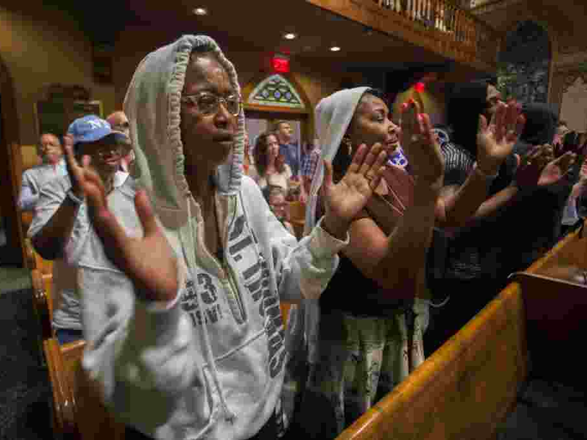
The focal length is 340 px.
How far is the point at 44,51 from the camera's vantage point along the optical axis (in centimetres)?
405

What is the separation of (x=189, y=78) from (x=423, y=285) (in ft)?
4.03

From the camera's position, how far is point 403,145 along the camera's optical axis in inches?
41.9

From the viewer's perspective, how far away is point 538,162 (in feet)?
5.37

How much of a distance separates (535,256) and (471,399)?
117 cm

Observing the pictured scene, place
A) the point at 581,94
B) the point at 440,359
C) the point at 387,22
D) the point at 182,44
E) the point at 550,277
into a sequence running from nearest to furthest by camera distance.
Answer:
1. the point at 182,44
2. the point at 440,359
3. the point at 550,277
4. the point at 387,22
5. the point at 581,94

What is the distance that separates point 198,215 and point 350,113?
71 centimetres

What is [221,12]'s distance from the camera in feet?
14.6

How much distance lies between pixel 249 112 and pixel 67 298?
5485mm

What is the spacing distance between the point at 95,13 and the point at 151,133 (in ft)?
15.2

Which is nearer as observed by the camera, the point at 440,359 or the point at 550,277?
the point at 440,359

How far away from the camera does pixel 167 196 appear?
30.3 inches

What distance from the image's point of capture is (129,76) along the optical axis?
4737 millimetres

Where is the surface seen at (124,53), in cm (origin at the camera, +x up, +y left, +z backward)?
(231, 236, -470)

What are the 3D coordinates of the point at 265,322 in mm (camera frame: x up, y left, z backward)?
(-267, 74, -887)

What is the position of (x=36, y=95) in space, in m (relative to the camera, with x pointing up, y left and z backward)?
(1.50, 3.08, -4.04)

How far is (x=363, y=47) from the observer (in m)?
6.27

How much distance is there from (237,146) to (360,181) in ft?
1.19

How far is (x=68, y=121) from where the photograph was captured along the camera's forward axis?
4220 mm

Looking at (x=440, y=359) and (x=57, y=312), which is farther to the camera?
(x=57, y=312)

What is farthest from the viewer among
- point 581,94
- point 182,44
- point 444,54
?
point 581,94

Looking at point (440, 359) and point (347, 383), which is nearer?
point (440, 359)

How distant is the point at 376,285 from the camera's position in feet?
3.70
